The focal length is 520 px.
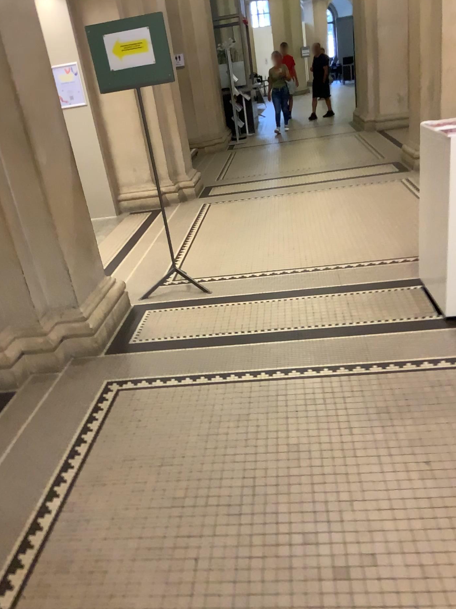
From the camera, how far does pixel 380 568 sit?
1.58m

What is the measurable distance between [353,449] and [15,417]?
1.68 m

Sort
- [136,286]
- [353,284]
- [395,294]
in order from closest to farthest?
[395,294] < [353,284] < [136,286]

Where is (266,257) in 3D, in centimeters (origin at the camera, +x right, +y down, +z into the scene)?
(32, -38, 423)

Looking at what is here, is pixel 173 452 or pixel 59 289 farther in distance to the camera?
pixel 59 289

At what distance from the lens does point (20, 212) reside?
9.22ft

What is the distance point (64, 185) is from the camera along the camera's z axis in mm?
2967

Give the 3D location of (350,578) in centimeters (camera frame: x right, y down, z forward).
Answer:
(37, 82, 157)

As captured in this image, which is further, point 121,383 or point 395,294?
point 395,294

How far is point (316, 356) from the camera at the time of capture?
2.71m

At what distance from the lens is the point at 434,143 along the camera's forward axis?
9.25ft

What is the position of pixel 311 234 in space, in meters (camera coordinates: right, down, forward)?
(0.72, -0.60, 4.51)

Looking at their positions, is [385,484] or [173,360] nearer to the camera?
[385,484]

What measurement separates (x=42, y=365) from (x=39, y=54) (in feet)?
5.64

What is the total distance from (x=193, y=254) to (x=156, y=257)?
0.38m

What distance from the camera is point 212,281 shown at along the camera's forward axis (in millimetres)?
3931

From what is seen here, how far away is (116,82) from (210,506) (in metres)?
2.71

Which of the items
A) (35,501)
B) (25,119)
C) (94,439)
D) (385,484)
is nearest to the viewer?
(385,484)

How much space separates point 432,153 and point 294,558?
7.28 ft

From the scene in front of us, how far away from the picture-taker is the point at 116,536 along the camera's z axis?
73.0 inches

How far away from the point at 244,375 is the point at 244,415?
1.13 feet

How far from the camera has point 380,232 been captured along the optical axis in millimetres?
4298

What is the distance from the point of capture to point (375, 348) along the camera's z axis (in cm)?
267
